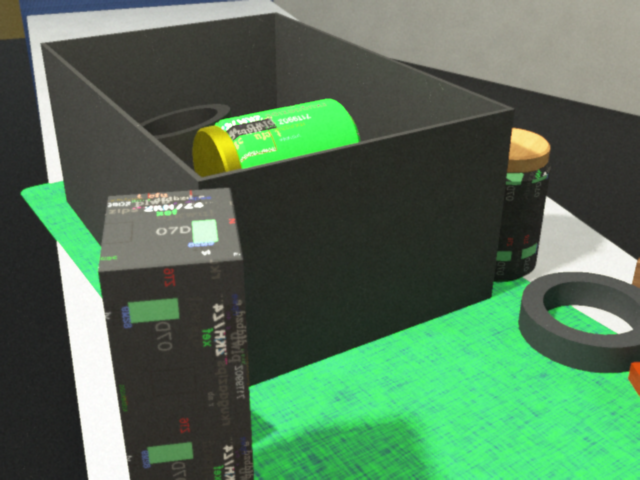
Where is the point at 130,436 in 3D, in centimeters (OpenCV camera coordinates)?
(-8.9, 9.2, 37.4)

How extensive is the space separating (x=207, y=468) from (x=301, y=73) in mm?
559

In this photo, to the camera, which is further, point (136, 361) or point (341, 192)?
point (341, 192)

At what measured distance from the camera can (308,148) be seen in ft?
2.168

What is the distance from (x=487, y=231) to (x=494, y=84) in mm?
3466

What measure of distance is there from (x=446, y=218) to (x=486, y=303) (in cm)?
10.5

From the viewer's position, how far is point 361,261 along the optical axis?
0.585 metres

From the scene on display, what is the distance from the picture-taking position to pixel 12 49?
14.764ft

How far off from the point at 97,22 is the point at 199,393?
4.431ft

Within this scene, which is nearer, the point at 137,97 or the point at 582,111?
the point at 137,97

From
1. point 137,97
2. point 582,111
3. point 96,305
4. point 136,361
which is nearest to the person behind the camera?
point 136,361

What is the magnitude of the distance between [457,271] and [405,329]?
0.063 meters

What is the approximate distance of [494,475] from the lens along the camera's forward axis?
503mm

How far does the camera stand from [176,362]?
359 millimetres

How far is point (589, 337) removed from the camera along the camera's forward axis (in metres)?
0.593

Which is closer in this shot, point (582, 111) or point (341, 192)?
point (341, 192)

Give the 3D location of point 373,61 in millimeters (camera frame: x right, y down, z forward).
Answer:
(50, -167, 743)

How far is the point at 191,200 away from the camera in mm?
389

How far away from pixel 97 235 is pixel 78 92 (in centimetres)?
14.4

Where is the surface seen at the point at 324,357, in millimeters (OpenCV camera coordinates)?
(3, 90, 607)

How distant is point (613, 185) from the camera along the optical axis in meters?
2.890

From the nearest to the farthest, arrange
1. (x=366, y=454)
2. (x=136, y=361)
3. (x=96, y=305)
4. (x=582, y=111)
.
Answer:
(x=136, y=361) < (x=366, y=454) < (x=96, y=305) < (x=582, y=111)

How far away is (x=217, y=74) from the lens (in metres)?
0.879
